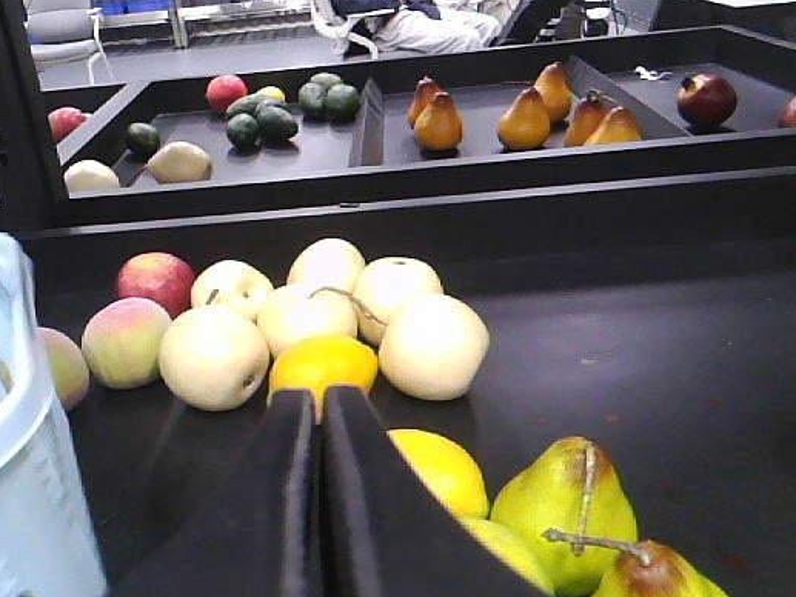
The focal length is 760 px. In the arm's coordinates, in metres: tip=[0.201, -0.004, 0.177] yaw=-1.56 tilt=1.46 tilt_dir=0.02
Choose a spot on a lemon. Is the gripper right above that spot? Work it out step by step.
Lemon: at (444, 465)
Going straight down, the gripper lands: below the picture
Error right in the picture: about 0.069 m
Error up in the picture: about 0.239 m
Picture right, in the arm's axes = (cos(yaw), sin(yaw)) = (cos(-1.56), sin(-1.56)) = (0.011, -1.000)
Picture up, in the arm's axes = (-sin(yaw), cos(yaw)) = (1.000, 0.011)
Move = error right * picture right + error up * picture up = 0.069 * (0.011, -1.000) + 0.239 * (1.000, 0.011) = (0.240, -0.066) m
New position = tip + move = (0.201, -0.004) + (0.240, -0.066) = (0.441, -0.070) m
Distance to move = sqrt(0.240^2 + (-0.066)^2) = 0.249 m
Lined up (within 0.02 m)? 0.249 >= 0.02, so no
